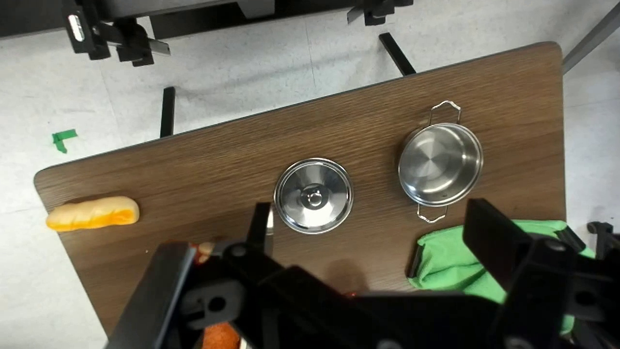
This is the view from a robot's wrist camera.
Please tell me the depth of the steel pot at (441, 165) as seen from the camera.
In camera coordinates, the steel pot at (441, 165) has a depth of 446 mm.
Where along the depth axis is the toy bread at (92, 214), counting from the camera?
The camera sees the toy bread at (92, 214) at a depth of 414 mm.
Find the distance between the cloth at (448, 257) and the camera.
The depth of the cloth at (448, 257) is 479 mm.
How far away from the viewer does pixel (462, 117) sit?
The distance between the camera and pixel (462, 117) comes out to 437 mm.
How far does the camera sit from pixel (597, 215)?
Pixel (597, 215) has a depth from the camera of 1301 mm.
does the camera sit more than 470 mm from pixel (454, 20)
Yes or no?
Yes.
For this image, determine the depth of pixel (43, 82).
Looking through the camera, pixel (43, 82) is about 1053 mm away.
